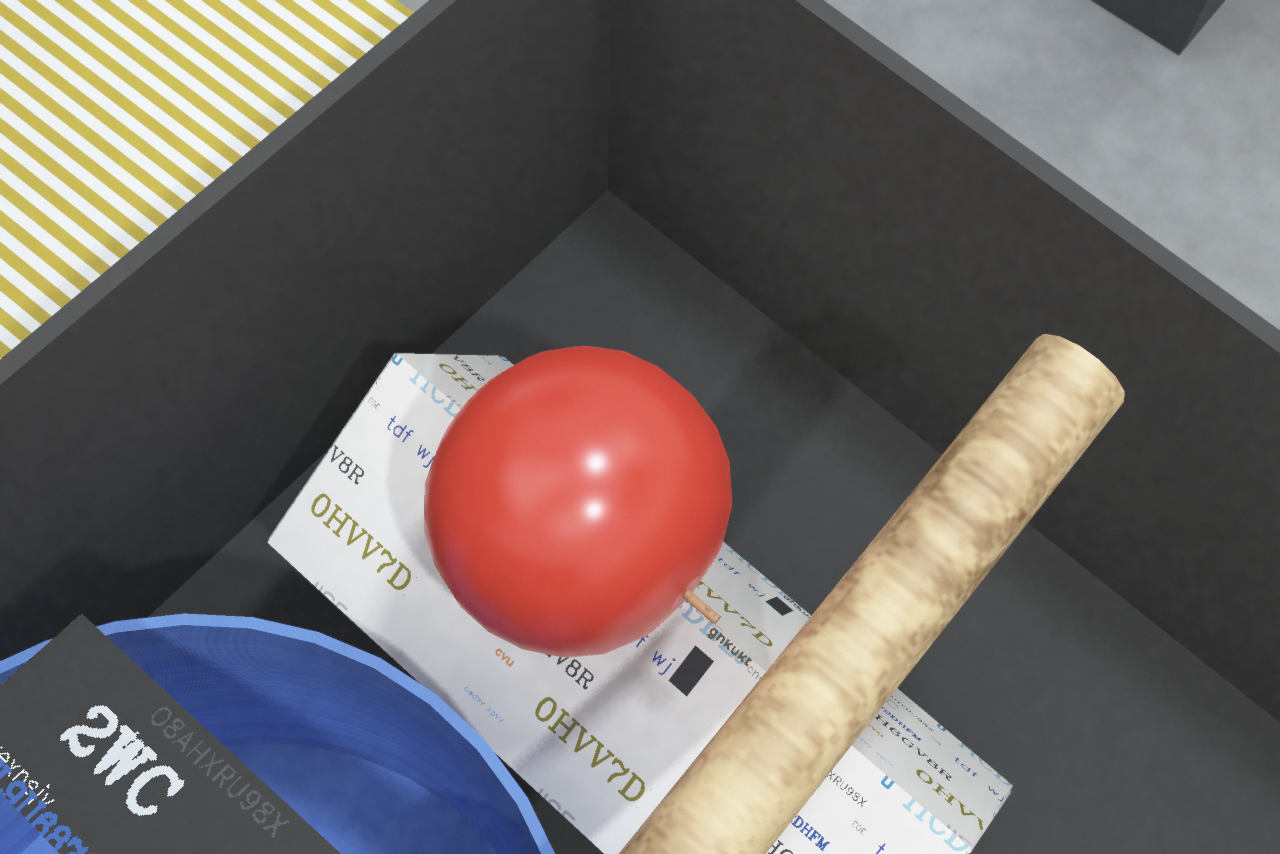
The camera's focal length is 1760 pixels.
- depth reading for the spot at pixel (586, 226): 631 mm
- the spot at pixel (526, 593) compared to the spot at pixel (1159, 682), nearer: the spot at pixel (526, 593)
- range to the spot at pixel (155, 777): 361 mm
